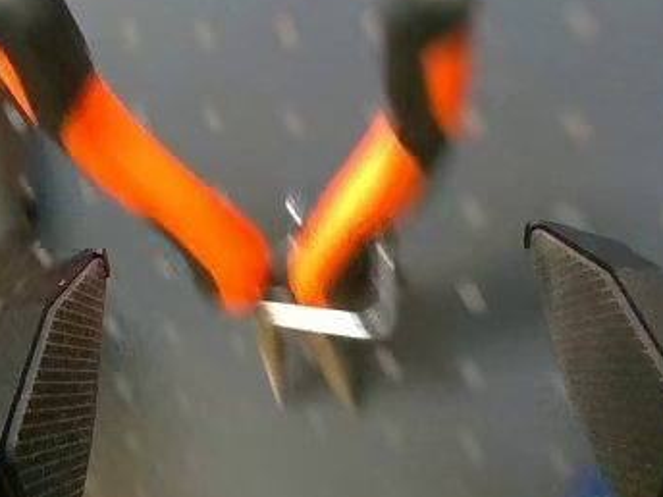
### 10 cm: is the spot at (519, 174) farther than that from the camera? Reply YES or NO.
YES

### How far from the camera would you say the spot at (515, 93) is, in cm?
20.9 cm or so.

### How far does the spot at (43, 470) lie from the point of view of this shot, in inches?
The camera is 3.5 in from the spot at (43, 470).

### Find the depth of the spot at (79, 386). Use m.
Somewhere near 0.108 m.

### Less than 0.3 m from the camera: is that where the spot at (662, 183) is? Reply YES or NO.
YES

